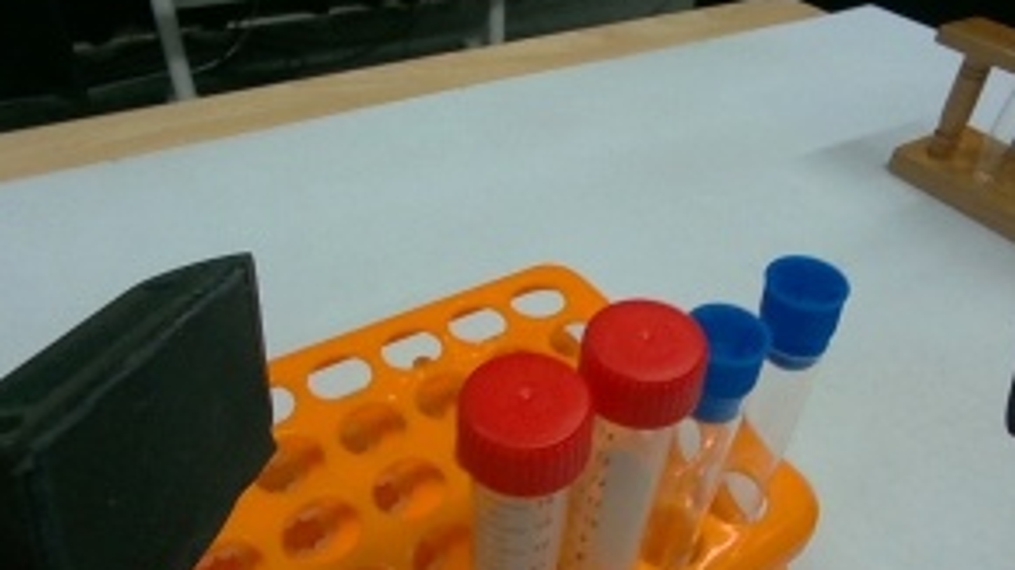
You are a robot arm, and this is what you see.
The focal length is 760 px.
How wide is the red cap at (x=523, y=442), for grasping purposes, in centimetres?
1.9 centimetres.

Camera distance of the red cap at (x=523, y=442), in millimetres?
108 millimetres.

